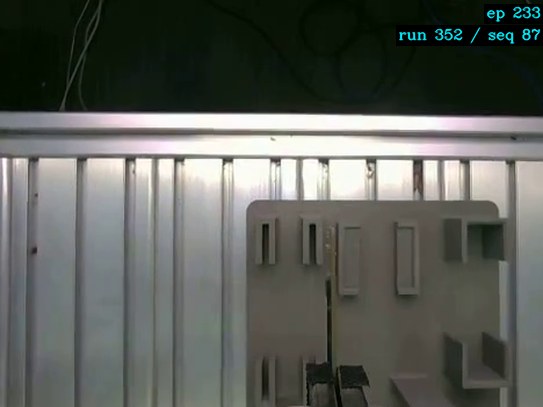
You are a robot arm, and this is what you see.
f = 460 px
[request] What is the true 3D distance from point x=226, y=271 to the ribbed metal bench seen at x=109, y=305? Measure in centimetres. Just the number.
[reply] 9.9
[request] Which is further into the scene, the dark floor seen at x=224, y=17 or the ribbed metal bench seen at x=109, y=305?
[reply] dark floor
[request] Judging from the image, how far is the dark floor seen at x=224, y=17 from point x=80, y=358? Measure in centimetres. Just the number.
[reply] 106.7
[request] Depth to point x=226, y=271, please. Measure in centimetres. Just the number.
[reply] 38.1
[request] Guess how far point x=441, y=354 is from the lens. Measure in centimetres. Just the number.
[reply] 36.4
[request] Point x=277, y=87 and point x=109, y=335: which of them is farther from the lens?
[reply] point x=277, y=87
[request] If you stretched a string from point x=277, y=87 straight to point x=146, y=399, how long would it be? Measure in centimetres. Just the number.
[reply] 98.2
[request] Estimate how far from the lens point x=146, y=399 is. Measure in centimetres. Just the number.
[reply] 37.8
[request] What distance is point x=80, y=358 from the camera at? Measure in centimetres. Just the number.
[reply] 38.2
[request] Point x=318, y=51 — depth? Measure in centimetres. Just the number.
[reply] 123.3
